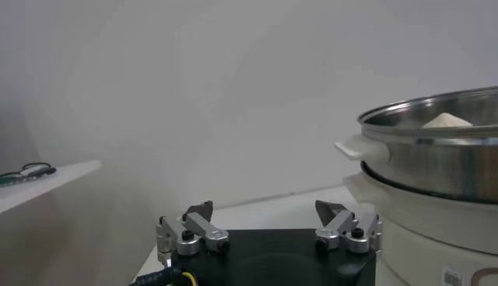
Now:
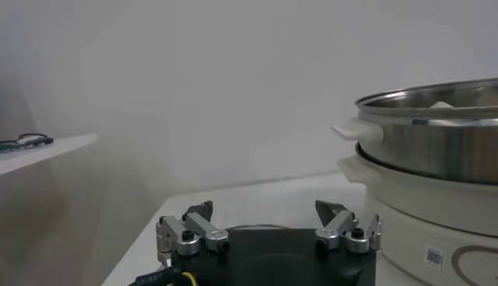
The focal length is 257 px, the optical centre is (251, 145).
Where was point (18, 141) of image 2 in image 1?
[21, 172]
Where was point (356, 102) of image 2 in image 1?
[359, 118]
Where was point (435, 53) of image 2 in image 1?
[433, 61]
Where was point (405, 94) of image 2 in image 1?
[407, 106]
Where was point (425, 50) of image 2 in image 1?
[423, 59]
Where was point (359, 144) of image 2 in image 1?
[364, 162]
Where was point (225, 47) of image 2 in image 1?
[223, 68]
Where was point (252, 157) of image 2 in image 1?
[256, 175]
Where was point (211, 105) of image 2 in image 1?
[212, 125]
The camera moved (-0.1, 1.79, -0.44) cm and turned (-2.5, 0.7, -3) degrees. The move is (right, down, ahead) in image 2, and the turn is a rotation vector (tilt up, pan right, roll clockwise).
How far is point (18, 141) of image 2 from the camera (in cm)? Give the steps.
In image 1: (21, 172)
Lens distortion: small
Corrected for the turn = (21, 172) rotated by (2.5, -0.7, 3) degrees = (15, 149)
Disparity in y = 149 - 141 = 8 px, too small to triangulate
Estimated depth: about 52.2 cm
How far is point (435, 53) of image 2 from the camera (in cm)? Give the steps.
In image 1: (433, 61)
Lens distortion: small
Corrected for the turn = (433, 61) rotated by (2.5, -0.7, 3) degrees = (435, 59)
Disparity in y = 59 - 53 = 6 px, too small to triangulate
Estimated depth: about 62.7 cm
